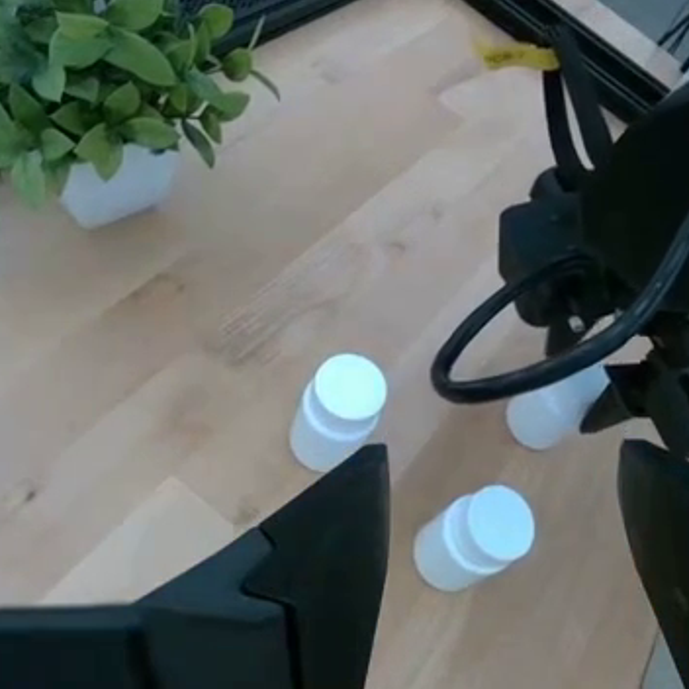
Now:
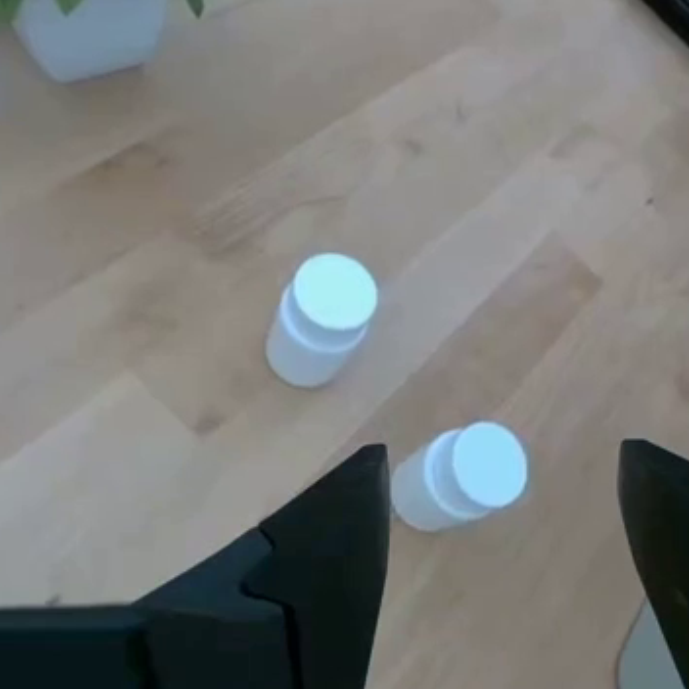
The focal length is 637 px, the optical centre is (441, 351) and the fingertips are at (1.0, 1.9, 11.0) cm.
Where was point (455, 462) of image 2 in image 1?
[470, 522]
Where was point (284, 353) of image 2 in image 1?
[307, 444]
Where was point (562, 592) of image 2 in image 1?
[581, 634]
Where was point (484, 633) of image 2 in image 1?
[514, 679]
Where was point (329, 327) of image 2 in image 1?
[349, 418]
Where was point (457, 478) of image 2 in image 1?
[473, 536]
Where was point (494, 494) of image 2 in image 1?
[507, 548]
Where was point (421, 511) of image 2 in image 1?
[445, 572]
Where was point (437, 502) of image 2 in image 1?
[459, 561]
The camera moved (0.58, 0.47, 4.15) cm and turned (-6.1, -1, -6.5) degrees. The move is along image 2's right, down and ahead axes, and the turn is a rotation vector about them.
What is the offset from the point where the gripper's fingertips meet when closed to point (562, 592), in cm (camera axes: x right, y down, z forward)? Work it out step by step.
Same point in image 1: (581, 634)
Lens distortion: small, but the point shifts too little to triangulate reliably
Estimated depth ≈ 32.2 cm
Right of the camera = (x - centre x) * depth / focal length = (562 - 441) * 32.2 / 637 = 6.1 cm
Down from the camera = (y - centre y) * depth / focal length = (592 - 351) * 32.2 / 637 = 12.2 cm
From the fingertips = (right, down, depth) - fingertips = (6.1, 12.2, 32.2) - (1.0, 1.9, 11.0) = (5.1, 10.3, 21.2) cm
Would the fingertips close on that exact spot? no
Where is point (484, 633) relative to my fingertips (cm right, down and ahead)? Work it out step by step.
Same point in image 1: (514, 679)
Lens distortion: small, but the point shifts too little to triangulate reliably
Estimated depth ≈ 29.9 cm
Right of the camera = (x - centre x) * depth / focal length = (484 - 441) * 29.9 / 637 = 2.0 cm
Down from the camera = (y - centre y) * depth / focal length = (633 - 351) * 29.9 / 637 = 13.2 cm
From the fingertips = (right, down, depth) - fingertips = (2.0, 13.2, 29.9) - (1.0, 1.9, 11.0) = (1.0, 11.3, 18.9) cm
Would the fingertips close on that exact spot? no
